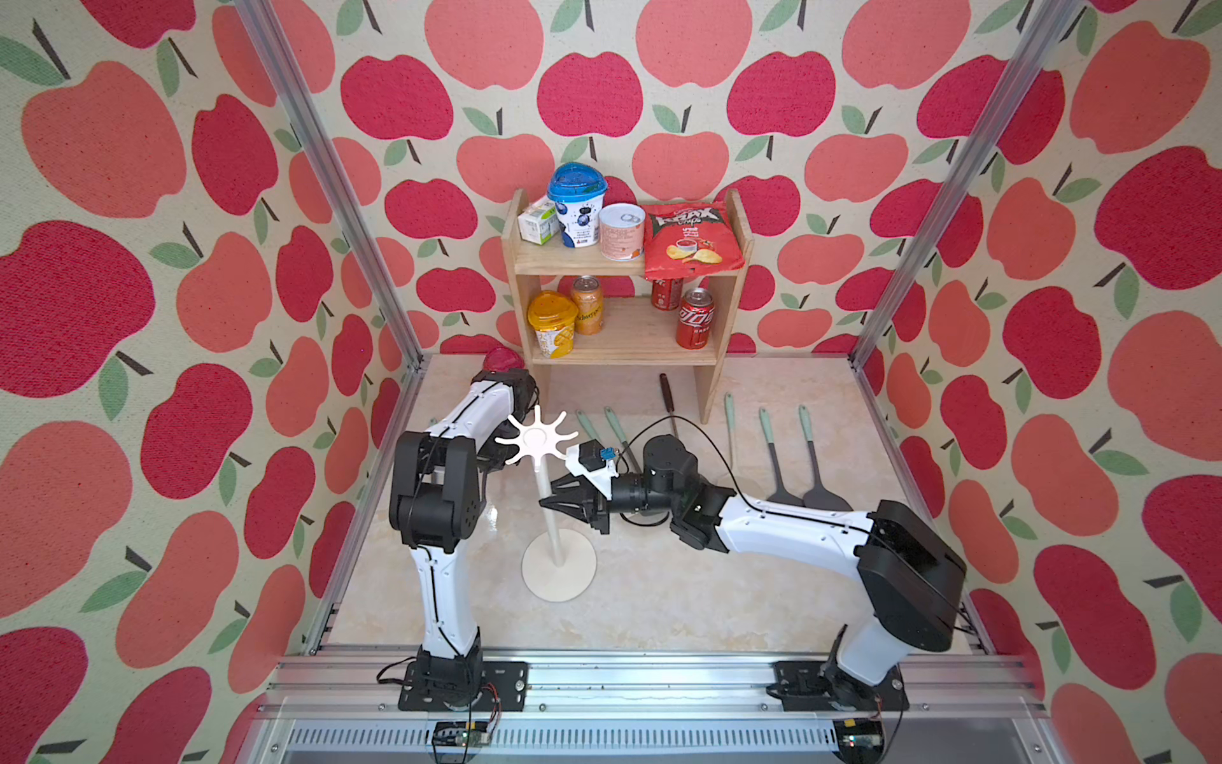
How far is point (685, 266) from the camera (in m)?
0.74
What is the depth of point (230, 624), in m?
0.68
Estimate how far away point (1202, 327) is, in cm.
52.7
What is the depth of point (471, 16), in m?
0.73
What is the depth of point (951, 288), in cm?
93.2
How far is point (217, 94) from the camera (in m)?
0.64
